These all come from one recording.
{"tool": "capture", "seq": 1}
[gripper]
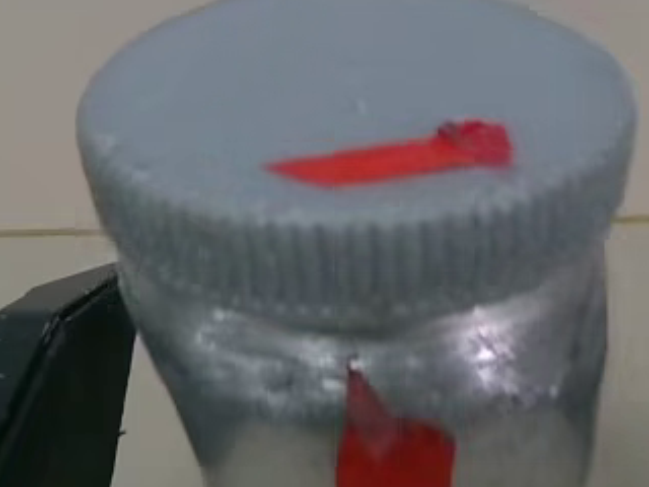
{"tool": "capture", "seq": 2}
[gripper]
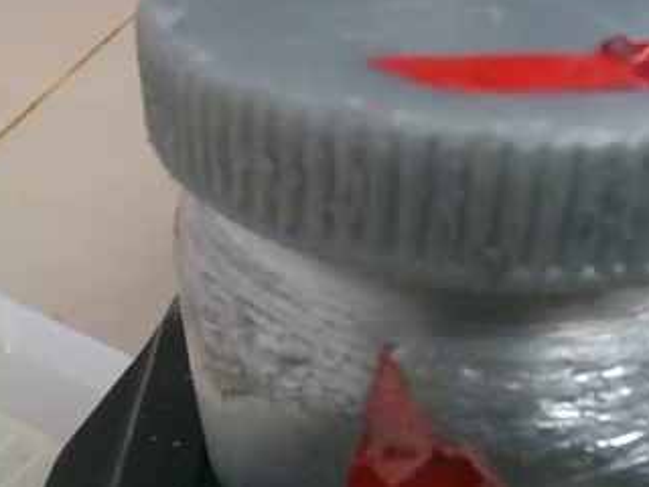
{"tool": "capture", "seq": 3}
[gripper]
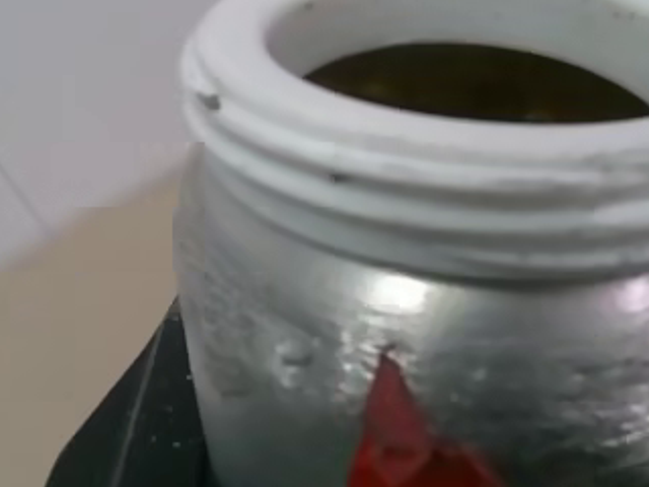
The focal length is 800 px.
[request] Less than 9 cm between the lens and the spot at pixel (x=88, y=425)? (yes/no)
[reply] yes
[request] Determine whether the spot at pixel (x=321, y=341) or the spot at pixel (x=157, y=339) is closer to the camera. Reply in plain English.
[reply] It looks like the spot at pixel (x=321, y=341) is nearer.
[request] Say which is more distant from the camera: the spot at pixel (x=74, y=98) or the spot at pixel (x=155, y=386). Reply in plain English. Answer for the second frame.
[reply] The spot at pixel (x=74, y=98) is farther.
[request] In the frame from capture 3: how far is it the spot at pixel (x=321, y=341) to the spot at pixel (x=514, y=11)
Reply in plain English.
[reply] It's about 3.2 cm.
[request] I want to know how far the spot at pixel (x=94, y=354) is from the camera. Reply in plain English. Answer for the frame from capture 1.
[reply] Maybe 7.9 cm.
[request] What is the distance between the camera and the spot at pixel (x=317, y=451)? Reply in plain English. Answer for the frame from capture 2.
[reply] Estimated at 5.6 cm.
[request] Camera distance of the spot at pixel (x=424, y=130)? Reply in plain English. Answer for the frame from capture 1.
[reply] 6.1 cm or so.
